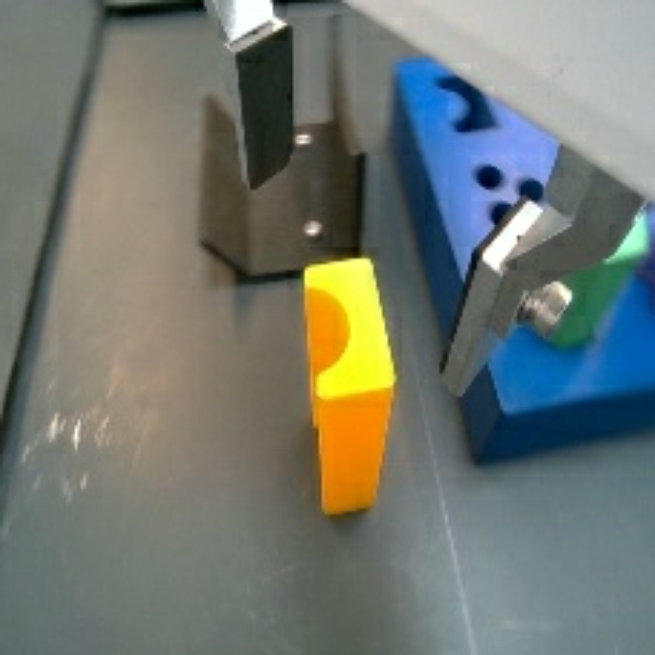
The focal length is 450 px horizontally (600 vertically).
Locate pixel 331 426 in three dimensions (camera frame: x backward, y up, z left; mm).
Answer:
(-176, -29, -2)

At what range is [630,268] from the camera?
19.9cm

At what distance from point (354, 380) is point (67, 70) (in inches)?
15.26

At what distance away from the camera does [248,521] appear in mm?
242

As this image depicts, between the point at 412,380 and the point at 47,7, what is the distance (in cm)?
41.6

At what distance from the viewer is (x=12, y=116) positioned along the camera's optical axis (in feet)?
1.116

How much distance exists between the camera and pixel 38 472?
25.4cm

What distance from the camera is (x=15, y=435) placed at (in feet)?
0.868

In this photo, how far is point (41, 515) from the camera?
0.798ft

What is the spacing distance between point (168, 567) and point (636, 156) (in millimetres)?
239

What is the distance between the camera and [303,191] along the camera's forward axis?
0.346m

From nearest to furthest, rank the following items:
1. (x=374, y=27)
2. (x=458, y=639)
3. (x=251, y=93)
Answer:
(x=251, y=93), (x=458, y=639), (x=374, y=27)

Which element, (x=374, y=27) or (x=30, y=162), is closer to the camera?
(x=30, y=162)

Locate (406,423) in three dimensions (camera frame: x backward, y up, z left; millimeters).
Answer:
(-267, -43, -47)

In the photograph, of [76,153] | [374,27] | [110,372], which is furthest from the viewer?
[374,27]

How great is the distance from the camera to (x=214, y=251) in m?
0.290

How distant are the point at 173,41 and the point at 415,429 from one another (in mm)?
384

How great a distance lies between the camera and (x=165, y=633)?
8.56 inches

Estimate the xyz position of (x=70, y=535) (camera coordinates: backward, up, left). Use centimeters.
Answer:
(-23.9, -8.5, 13.9)

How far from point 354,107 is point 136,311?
0.230 metres

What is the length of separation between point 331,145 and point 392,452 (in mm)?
200

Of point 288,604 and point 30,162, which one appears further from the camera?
point 30,162
